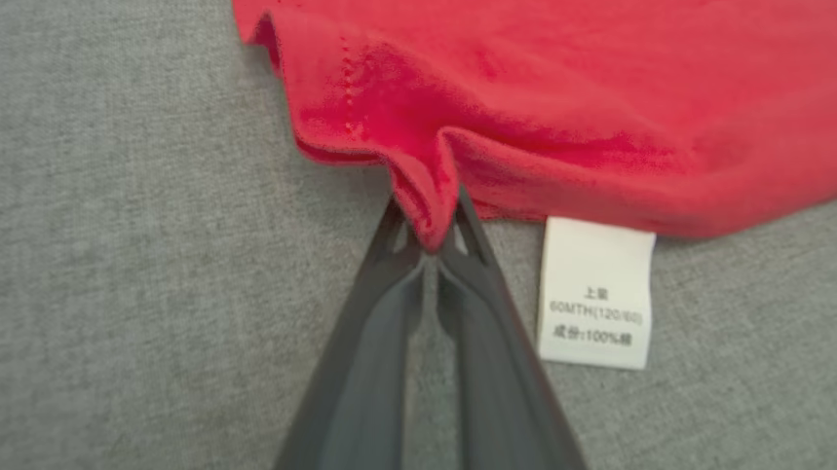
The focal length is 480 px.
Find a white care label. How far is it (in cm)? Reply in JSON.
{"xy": [595, 258], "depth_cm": 10.9}
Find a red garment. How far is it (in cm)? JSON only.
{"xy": [665, 31], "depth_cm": 14.8}
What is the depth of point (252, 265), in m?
0.099
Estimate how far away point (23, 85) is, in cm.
11.0
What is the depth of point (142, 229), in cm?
9.9
